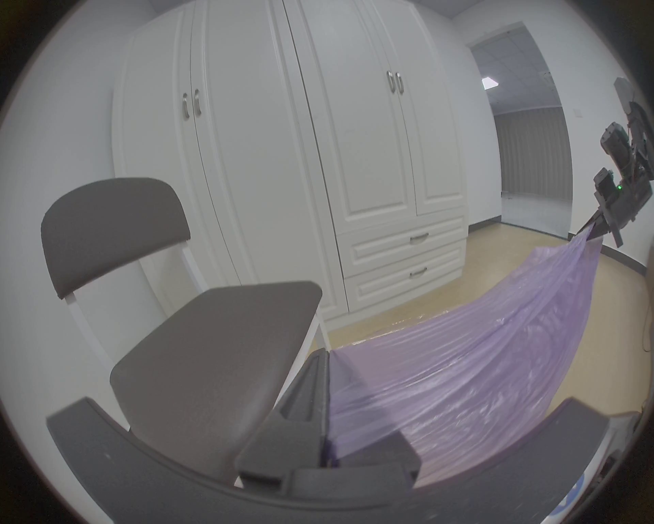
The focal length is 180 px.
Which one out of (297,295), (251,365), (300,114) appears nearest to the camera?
(251,365)

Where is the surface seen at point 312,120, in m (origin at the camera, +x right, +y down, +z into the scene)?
(-0.050, -0.498, 0.513)

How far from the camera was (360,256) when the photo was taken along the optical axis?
2.377 ft

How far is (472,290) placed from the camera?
0.817 meters

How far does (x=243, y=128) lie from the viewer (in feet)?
1.534

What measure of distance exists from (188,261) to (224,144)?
0.395m

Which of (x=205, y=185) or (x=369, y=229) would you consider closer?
(x=205, y=185)

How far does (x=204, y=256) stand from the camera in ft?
1.868

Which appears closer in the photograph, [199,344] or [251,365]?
[251,365]

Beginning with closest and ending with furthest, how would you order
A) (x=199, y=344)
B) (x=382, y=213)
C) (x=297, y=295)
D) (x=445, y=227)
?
1. (x=199, y=344)
2. (x=297, y=295)
3. (x=382, y=213)
4. (x=445, y=227)

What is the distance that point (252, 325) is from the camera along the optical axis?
0.866 feet

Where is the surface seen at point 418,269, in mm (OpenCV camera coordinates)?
(469, 35, 837)

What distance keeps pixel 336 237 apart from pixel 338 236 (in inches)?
0.42

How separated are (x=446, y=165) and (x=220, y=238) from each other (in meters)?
1.048

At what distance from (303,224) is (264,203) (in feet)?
0.512

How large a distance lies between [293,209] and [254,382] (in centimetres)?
54.5

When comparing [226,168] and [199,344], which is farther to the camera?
[226,168]

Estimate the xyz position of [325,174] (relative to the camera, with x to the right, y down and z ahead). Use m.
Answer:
(-0.006, -0.313, 0.590)

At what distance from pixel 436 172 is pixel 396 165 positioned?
241 millimetres

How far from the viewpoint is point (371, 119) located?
0.556m

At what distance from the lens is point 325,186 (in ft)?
1.984

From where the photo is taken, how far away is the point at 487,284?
0.817 m

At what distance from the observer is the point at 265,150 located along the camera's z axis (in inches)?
20.26
